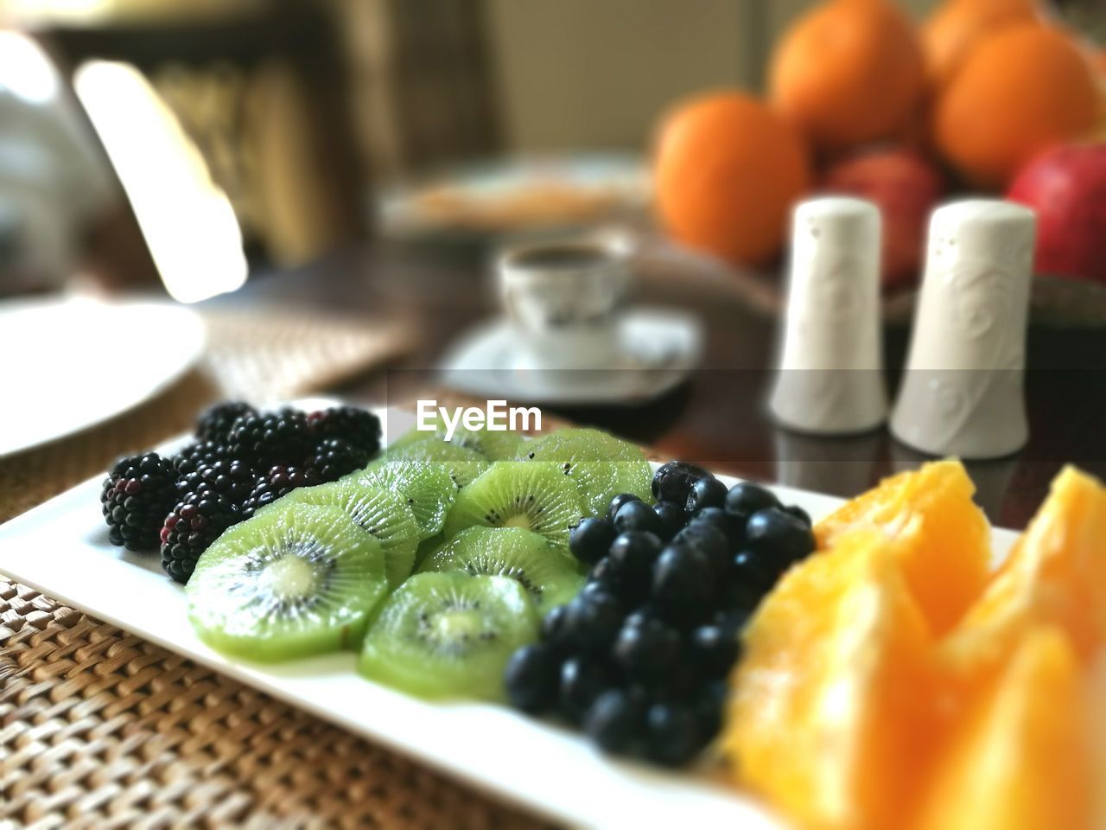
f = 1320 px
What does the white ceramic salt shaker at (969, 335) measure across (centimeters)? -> 3.7 cm
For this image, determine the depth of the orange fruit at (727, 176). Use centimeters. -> 55.2 cm
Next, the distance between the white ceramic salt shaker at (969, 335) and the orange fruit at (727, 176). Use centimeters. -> 15.0 cm
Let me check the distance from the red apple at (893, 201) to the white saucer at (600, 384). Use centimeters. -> 14.1 cm
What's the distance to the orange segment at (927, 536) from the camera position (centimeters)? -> 36.0 cm
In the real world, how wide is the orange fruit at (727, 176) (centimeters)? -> 7.2 cm
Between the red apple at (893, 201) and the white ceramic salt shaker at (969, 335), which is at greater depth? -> The red apple
